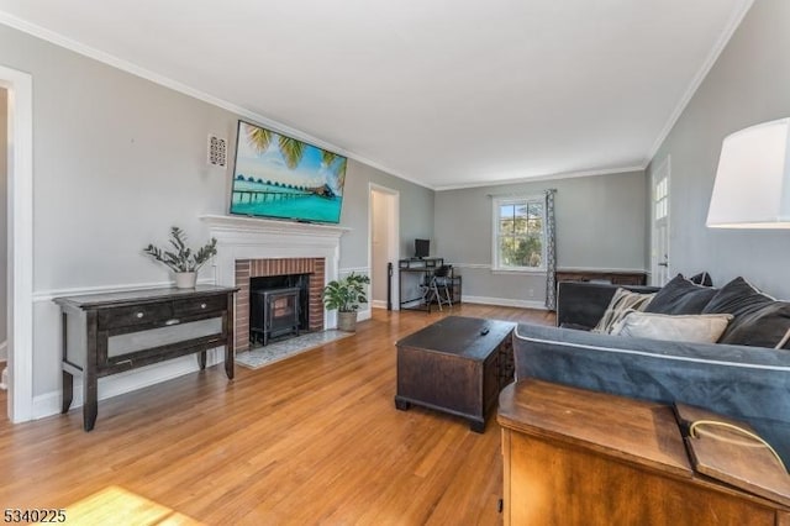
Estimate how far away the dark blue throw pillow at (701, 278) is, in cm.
241.2
